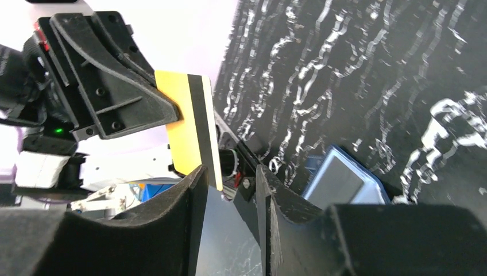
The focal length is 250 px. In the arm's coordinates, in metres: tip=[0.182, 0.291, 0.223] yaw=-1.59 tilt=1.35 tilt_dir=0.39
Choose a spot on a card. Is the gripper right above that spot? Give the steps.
Card: pixel (186, 123)
Where the gripper would land: (415, 181)
Error right in the picture ~ -0.031 m
Error up in the picture ~ 0.034 m
Picture right, in the arm's axes = (cos(yaw), sin(yaw)) = (cos(-1.59), sin(-1.59)) = (-0.019, -1.000)
Picture up, in the arm's axes = (-sin(yaw), cos(yaw)) = (1.000, -0.019)
Move = error right * picture right + error up * picture up = -0.031 * (-0.019, -1.000) + 0.034 * (1.000, -0.019) = (0.035, 0.030) m
New position = tip + move = (0.182, 0.291) + (0.035, 0.030) = (0.217, 0.321) m
Distance to move = sqrt(0.035**2 + 0.030**2) = 0.046 m
Lined up (within 0.02 m)? 0.046 >= 0.02, so no
